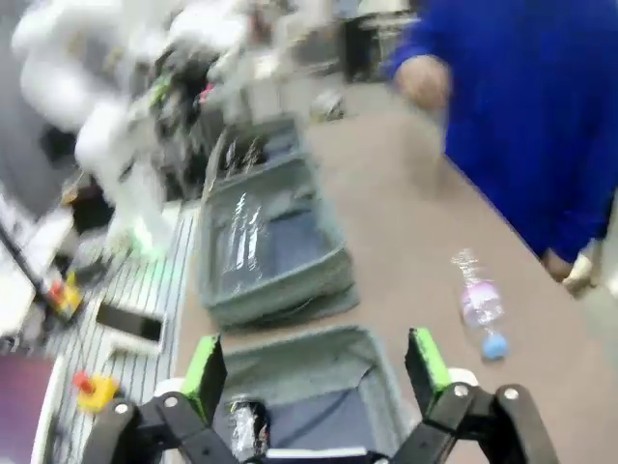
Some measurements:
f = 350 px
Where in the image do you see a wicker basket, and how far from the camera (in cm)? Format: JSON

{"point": null, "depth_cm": null}

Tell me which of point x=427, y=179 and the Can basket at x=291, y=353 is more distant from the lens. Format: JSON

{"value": "point x=427, y=179"}

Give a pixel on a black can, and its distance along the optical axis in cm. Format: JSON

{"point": [243, 427], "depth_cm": 34.2}

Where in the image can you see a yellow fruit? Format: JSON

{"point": null}

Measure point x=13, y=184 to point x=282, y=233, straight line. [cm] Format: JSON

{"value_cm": 402.4}

